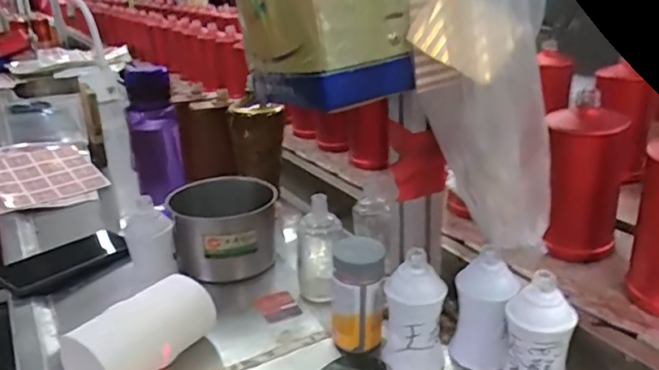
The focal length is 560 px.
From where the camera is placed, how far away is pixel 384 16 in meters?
0.425

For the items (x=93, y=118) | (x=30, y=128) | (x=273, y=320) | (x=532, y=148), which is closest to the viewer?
(x=532, y=148)

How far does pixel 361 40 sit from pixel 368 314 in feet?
0.880

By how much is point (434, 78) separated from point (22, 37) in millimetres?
2096

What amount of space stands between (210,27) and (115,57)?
2.572 feet

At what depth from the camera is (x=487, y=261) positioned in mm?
521

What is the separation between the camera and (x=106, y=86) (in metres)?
1.561

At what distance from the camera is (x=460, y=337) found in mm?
542

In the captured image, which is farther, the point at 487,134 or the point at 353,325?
the point at 353,325

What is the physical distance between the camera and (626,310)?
571 millimetres

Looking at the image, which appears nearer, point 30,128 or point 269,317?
point 269,317

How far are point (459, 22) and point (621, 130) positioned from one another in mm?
280

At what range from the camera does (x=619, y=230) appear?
0.694 meters

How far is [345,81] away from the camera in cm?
41.2

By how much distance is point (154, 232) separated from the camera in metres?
0.634

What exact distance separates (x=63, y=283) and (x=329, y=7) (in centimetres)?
52.0

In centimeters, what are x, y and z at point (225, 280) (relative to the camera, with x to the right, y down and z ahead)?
(-13.1, 12.0, 70.3)

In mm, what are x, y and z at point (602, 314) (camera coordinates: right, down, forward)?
(274, 130, 561)

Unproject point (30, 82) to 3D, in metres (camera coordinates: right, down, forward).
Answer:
(-1.079, -0.370, 2.020)

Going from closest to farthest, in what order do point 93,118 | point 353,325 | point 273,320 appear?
point 353,325 < point 273,320 < point 93,118

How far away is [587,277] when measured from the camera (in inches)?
25.23

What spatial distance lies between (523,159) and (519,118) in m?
0.032

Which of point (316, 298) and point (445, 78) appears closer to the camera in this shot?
point (445, 78)
